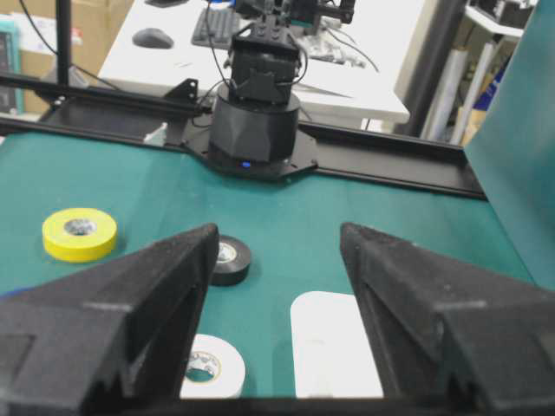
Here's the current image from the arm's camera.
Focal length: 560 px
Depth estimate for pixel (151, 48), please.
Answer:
Somewhere near 1411 mm.
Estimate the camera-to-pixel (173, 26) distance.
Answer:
Somewhere near 1639 mm.
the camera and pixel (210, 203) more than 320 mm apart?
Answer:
Yes.
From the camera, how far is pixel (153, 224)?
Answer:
Its depth is about 655 mm.
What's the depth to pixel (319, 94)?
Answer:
Approximately 1329 mm.
